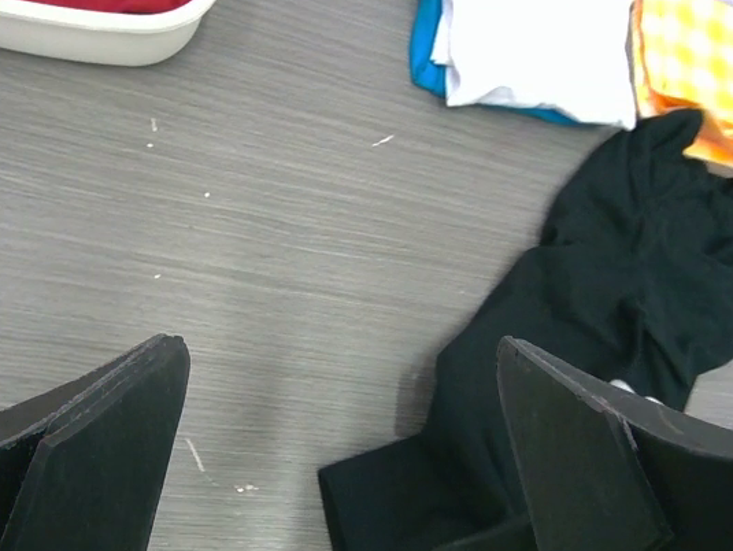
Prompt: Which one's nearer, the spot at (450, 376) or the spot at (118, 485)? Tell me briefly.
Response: It looks like the spot at (118, 485) is nearer.

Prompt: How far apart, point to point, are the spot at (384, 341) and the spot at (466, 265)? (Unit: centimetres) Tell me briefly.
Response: About 10.3 centimetres, straight-line.

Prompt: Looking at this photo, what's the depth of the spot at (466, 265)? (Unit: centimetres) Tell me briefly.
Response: 45.9 centimetres from the camera.

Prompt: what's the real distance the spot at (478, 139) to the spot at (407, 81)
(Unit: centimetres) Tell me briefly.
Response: Around 8.4 centimetres.

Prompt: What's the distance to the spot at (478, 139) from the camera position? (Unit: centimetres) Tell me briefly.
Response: Maybe 50.3 centimetres.

